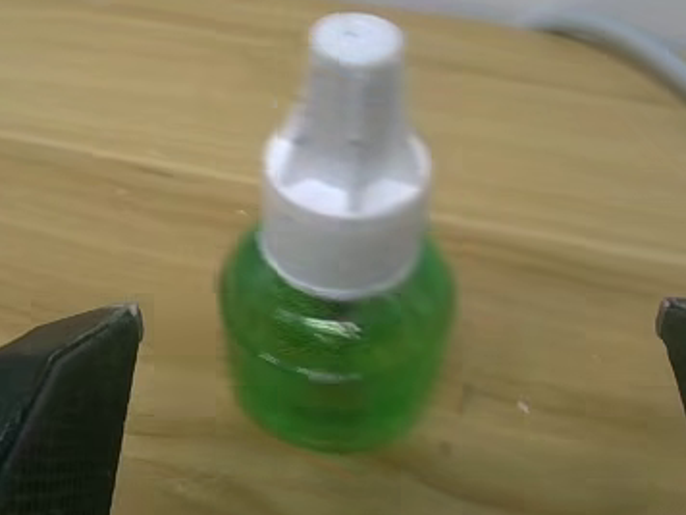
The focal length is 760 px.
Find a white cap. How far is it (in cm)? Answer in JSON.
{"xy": [345, 164], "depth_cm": 10.1}
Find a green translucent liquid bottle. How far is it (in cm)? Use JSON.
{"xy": [332, 377], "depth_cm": 12.8}
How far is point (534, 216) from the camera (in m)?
0.183
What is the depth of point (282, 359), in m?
0.127
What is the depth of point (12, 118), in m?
0.213
